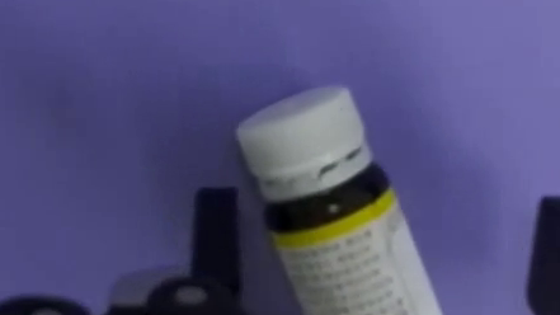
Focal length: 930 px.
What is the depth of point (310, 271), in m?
0.162
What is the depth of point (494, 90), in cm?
17.9
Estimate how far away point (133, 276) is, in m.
0.183
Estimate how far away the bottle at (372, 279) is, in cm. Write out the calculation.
Real span ≈ 2.3 cm
Endpoints: (301, 307), (421, 260)
Apparent span = √((421 - 301)² + (307 - 260)²) = 129 px
Depth = focal length · real span / apparent span = 930 · 2.3 / 129 = 16.6 cm
